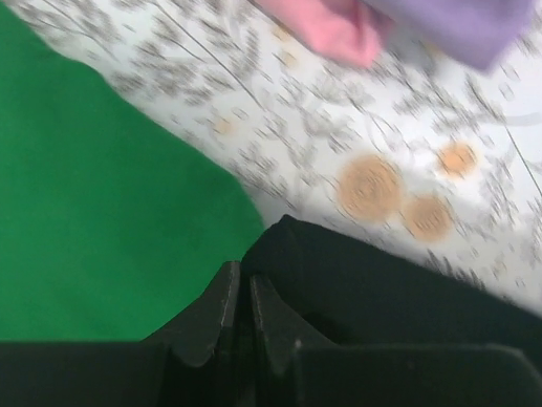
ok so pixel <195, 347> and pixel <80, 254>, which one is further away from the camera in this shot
Pixel <80, 254> is more distant.
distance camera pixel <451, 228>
Roughly 0.26 meters from the viewpoint.
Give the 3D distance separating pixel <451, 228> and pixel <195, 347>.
approx 0.22 meters
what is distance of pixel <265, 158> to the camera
Roughly 0.25 meters from the viewpoint.
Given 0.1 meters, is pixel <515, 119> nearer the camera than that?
no
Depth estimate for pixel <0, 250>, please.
The camera is 0.22 meters from pixel <0, 250>.
